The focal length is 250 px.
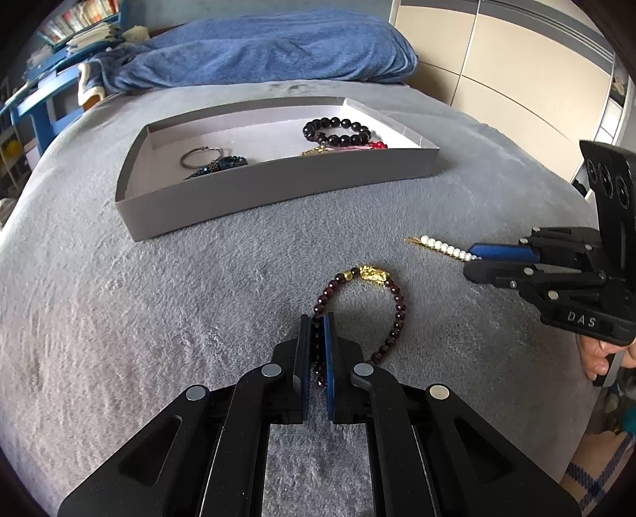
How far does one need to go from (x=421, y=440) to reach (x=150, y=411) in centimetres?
10.9

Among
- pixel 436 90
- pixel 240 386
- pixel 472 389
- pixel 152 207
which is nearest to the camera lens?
pixel 240 386

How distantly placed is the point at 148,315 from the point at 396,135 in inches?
12.00

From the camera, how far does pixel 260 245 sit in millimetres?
147

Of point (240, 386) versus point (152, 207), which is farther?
point (152, 207)

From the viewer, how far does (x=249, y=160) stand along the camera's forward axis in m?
0.21

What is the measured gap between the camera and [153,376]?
0.09 m

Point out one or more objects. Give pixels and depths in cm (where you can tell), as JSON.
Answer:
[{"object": "grey tray", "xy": [278, 186], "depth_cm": 16.3}, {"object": "garnet bracelet", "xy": [393, 306]}]

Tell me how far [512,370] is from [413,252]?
0.343ft

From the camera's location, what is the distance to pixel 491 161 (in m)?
0.34

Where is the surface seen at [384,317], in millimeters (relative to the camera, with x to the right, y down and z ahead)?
(35, 29, 123)

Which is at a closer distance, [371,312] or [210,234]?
[371,312]

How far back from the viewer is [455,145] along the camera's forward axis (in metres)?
0.35

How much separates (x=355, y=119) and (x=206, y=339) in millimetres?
336

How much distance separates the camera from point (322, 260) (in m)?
0.14

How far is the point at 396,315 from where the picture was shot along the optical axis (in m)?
0.12

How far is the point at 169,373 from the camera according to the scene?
0.294ft

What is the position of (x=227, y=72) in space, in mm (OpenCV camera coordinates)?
(-313, -654, 613)
